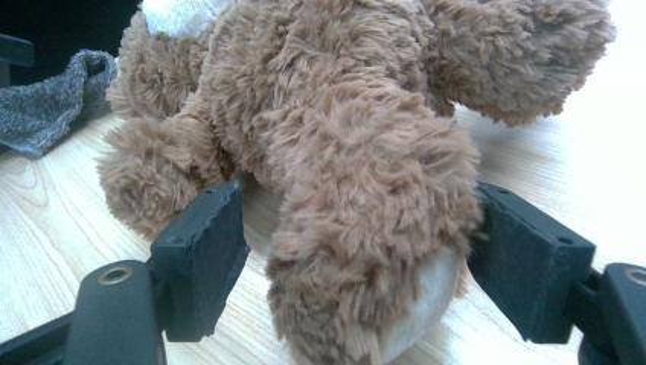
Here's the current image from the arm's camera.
does pixel column 163, row 203 sit closer to the lens than pixel column 562, row 312 does
Reply YES or NO.
NO.

I need to know: is pixel column 421, row 137 nearer the camera than pixel column 561, row 35 is? Reply YES or NO.
YES.

what is distance of pixel column 104, row 187 to the camera
Use centimetres.
It's roughly 13.4 centimeters from the lens.

Give an estimate of the distance between pixel column 421, row 137 and pixel column 562, row 312. Use centimetres.
About 4.6 centimeters apart.

Does pixel column 335, row 285 fall at a range of less than 4 centimeters from the camera? Reply YES or NO.
NO.

